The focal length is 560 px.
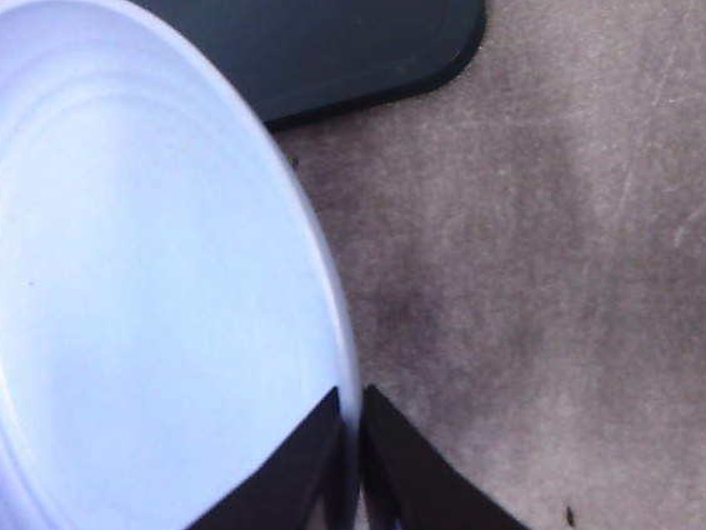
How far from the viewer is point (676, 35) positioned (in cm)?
17.7

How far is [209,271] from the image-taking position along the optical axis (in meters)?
0.153

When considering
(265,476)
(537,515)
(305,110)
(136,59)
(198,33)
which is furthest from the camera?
(198,33)

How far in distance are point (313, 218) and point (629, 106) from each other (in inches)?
5.03

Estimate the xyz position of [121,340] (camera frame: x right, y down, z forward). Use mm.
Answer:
(-73, 24, 180)

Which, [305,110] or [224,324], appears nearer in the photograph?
[224,324]

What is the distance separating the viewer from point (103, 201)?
0.174 metres

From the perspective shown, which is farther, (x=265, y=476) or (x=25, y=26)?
(x=25, y=26)

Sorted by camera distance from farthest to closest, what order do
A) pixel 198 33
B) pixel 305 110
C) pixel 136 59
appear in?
pixel 198 33 → pixel 305 110 → pixel 136 59

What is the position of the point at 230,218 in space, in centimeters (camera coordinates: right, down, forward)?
(-3.1, -1.2, 14.4)

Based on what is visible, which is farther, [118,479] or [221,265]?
[118,479]

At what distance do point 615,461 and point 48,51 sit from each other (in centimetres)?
19.8

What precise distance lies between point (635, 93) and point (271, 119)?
0.138 meters

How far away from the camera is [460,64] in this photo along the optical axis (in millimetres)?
207

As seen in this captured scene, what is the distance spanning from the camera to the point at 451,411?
0.190 meters

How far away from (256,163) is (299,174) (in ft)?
0.353

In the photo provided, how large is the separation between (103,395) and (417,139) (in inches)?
5.64

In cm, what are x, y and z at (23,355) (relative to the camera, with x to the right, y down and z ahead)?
(-11.9, 3.3, 20.5)

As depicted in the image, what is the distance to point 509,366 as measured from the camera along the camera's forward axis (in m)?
0.183

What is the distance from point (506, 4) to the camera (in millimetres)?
206

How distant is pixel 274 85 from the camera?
24.7 centimetres

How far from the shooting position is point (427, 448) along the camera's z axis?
0.308 ft

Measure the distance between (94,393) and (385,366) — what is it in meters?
0.100
